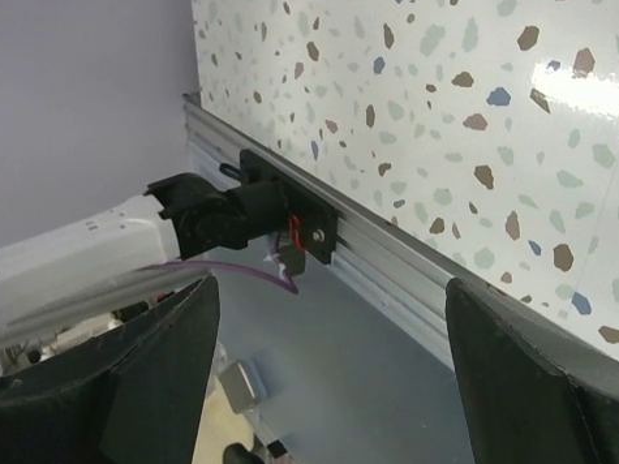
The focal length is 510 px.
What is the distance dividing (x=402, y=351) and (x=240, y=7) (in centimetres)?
41.9

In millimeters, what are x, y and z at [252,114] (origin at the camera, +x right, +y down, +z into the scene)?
(-70, -145, 634)

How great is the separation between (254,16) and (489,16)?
314 millimetres

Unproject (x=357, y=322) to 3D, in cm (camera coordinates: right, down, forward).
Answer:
(5.3, 9.8, 55.7)

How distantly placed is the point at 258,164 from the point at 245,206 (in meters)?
0.093

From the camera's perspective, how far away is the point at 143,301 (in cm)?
90.6

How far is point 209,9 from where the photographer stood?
0.651 metres

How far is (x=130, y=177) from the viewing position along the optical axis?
0.805 m

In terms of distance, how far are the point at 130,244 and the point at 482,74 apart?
13.56 inches

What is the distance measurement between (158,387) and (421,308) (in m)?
0.382

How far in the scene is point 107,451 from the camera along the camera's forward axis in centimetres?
7.9

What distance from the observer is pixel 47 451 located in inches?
2.47

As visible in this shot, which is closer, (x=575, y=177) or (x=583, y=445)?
(x=583, y=445)

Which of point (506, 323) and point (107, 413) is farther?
point (506, 323)

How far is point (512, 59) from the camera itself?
31.5cm

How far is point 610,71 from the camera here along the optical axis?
268mm

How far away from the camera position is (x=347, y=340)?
585mm

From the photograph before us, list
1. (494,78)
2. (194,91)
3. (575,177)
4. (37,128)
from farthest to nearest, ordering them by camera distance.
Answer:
1. (194,91)
2. (37,128)
3. (494,78)
4. (575,177)

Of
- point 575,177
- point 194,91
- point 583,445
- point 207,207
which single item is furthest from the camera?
point 194,91

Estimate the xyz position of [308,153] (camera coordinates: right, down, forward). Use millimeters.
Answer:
(-1, -85, 552)

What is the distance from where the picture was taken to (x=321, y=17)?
1.529 ft

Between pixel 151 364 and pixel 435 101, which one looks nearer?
pixel 151 364

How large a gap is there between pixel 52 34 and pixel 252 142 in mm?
290
